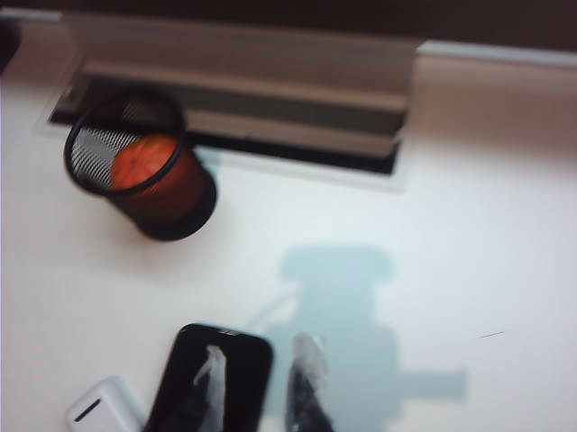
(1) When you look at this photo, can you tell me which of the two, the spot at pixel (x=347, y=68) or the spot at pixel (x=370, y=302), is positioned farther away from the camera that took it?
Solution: spot at pixel (x=347, y=68)
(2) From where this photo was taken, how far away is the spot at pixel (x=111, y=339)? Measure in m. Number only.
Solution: 0.344
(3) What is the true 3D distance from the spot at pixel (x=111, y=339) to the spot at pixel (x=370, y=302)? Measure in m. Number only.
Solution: 0.217
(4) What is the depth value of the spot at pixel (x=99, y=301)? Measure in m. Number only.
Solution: 0.359
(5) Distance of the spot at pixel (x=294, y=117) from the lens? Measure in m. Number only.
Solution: 0.413
